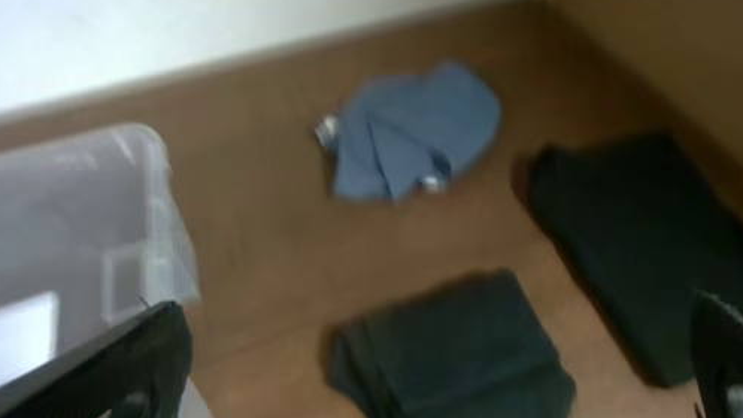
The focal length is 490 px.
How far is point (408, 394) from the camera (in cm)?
34.5
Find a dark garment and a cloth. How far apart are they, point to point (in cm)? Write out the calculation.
Dark garment: at (649, 236), depth ≈ 47.2 cm
Cloth: at (414, 132), depth ≈ 51.2 cm
Difference in the image plane ≈ 25.3 cm
Depth difference = 51.2 - 47.2 = 4.0 cm
Distance = sqrt(difference in the image plane^2 + depth difference^2) = sqrt(25.3^2 + 4.0^2) = 25.6 cm
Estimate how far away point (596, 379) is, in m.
0.387
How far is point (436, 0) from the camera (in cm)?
75.0
